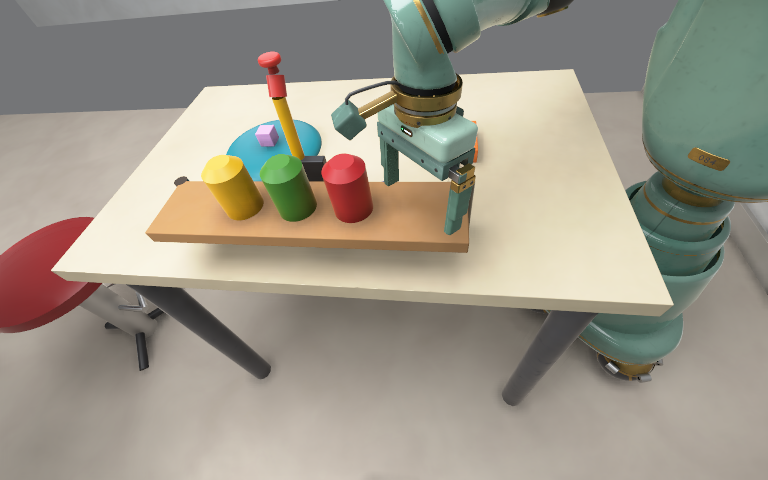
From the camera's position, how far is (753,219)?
4.613 ft

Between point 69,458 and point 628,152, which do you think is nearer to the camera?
point 69,458

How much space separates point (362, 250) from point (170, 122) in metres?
2.79

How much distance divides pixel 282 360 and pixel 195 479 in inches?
18.09

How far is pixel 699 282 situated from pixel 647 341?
263mm

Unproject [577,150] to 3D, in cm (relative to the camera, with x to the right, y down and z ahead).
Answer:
(40.8, -18.9, 71.5)

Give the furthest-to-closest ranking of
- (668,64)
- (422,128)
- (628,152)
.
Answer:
(628,152)
(668,64)
(422,128)

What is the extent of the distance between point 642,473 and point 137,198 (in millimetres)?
1604

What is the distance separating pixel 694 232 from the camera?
79.8 centimetres

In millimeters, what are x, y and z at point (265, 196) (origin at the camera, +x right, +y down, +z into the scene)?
(-194, -71, 556)

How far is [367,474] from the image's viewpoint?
43.99 inches

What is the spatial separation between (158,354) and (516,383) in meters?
1.44

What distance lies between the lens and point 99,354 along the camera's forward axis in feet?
4.91

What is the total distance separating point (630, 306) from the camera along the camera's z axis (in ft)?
1.68

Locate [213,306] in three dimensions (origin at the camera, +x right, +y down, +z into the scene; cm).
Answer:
(-79.5, 31.0, 158.2)

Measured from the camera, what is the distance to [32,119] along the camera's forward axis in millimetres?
2967

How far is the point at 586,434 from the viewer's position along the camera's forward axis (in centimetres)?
111.7

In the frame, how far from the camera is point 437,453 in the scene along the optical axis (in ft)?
3.71

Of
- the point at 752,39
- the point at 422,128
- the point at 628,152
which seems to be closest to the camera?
the point at 422,128

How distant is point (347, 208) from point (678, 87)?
0.64 m

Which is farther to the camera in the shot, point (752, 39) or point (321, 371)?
point (321, 371)

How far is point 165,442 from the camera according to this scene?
124.6 centimetres

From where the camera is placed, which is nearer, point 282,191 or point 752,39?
point 282,191
